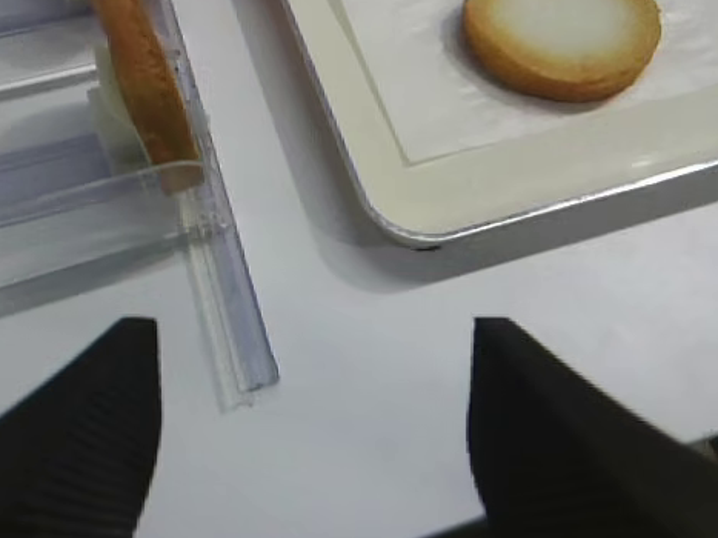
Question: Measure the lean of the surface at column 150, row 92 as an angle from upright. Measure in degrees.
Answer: 40

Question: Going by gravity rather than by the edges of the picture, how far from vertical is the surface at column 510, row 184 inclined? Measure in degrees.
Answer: 89

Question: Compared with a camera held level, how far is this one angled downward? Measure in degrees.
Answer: 65

